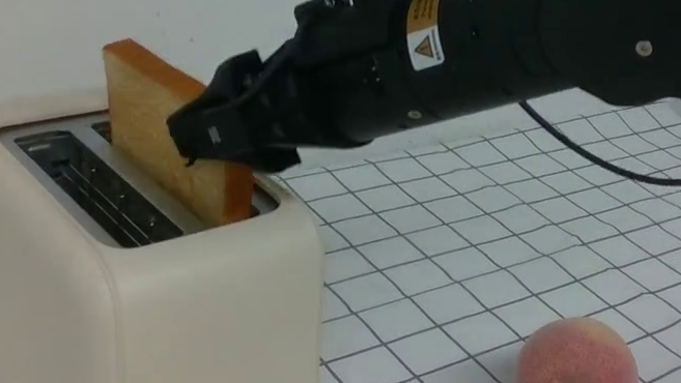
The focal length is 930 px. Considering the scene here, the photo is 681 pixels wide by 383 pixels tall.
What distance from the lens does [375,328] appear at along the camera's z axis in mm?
642

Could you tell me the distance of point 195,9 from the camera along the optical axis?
719 mm

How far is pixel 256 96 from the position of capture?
42.1 cm

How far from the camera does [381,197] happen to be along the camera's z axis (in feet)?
2.656

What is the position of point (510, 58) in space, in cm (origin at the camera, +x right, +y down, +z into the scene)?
(6.6, -5.2, 35.7)

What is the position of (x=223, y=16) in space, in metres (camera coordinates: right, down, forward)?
(-0.089, -0.135, 0.733)

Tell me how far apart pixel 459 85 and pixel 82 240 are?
0.603 ft

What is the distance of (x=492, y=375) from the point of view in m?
0.612

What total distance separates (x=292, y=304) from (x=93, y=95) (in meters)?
0.173

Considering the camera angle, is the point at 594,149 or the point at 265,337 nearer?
the point at 265,337

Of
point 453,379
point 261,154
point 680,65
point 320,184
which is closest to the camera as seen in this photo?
point 680,65

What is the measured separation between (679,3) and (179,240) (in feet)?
0.816

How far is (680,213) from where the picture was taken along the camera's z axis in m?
0.843

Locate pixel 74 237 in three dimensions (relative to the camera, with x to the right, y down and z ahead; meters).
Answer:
(-0.118, 0.021, 0.435)

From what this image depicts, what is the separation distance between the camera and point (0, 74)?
26.76 inches

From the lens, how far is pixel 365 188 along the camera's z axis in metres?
0.818

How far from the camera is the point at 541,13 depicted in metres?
0.336

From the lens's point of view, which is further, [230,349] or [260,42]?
[260,42]

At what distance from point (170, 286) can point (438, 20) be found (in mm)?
172

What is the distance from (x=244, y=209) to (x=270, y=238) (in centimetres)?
2.2

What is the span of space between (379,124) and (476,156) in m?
0.507

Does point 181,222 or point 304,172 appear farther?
point 304,172

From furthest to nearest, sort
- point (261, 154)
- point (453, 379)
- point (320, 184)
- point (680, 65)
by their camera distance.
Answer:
1. point (320, 184)
2. point (453, 379)
3. point (261, 154)
4. point (680, 65)
